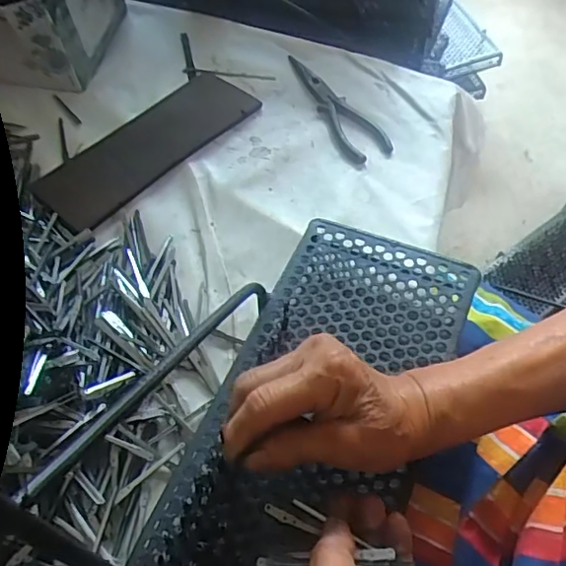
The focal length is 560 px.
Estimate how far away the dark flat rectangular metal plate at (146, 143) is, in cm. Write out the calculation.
Edges: (54, 212), (239, 89)
True size parallel to the image plane ≈ 24.5 cm
Apparent size = √((239 − 54)² + (212 − 89)²) = 222 px
Depth = focal length × true size / apparent size = 560 × 24.5 / 222 = 61.8 cm
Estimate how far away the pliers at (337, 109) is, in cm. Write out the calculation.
Edges: (288, 58), (392, 152)
True size parallel to the image plane ≈ 16.4 cm
Apparent size = √((392 − 288)² + (152 − 58)²) = 140 px
Depth = focal length × true size / apparent size = 560 × 16.4 / 140 = 65.6 cm
